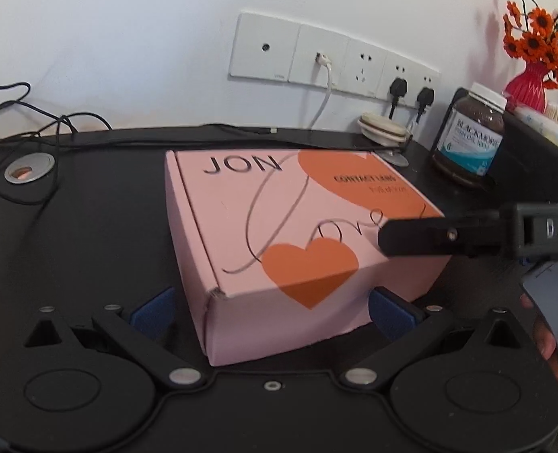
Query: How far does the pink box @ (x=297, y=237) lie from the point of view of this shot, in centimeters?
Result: approximately 14.6 centimeters
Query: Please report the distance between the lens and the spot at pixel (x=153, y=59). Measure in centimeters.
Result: approximately 30.9 centimeters
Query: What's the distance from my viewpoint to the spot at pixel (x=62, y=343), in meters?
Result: approximately 0.064 meters
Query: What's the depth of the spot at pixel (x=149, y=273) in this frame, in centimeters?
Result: approximately 18.2 centimeters
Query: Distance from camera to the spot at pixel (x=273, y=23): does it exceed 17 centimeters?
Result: yes
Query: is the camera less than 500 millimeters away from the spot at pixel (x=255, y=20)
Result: yes
